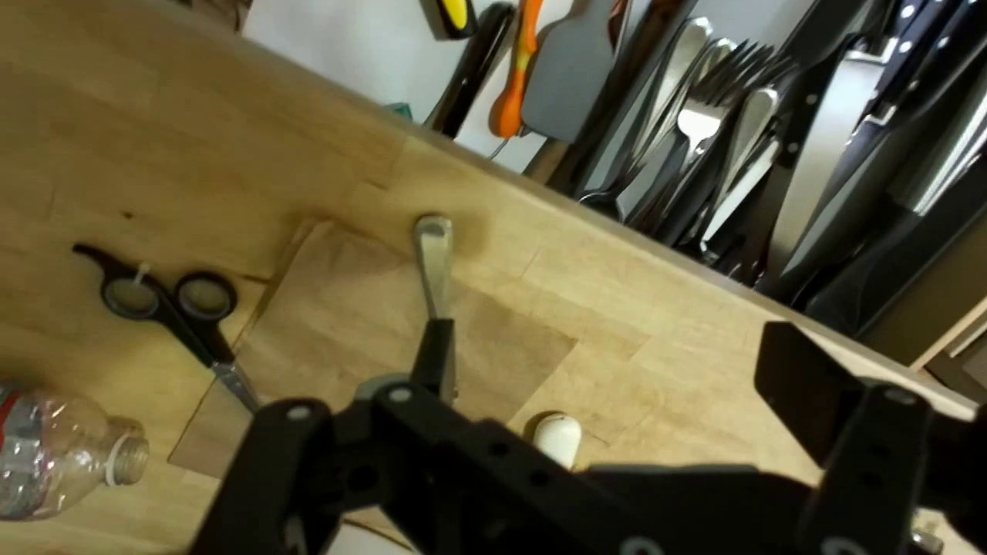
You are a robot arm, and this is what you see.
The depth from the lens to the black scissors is 29 centimeters.
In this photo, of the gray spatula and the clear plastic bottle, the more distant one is the gray spatula.
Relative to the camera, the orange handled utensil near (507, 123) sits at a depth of 44 centimeters.
